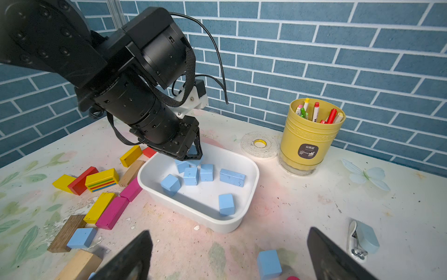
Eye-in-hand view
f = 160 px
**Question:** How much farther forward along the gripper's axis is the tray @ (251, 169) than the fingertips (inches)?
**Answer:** About 9.8 inches, forward only.

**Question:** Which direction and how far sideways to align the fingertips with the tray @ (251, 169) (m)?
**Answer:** Maybe 0.059 metres right.

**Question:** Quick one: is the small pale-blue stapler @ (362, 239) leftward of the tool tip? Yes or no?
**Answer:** No

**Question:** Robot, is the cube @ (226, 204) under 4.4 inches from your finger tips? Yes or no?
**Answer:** No

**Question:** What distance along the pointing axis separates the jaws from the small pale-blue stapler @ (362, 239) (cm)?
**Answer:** The small pale-blue stapler @ (362, 239): 11.4 centimetres.

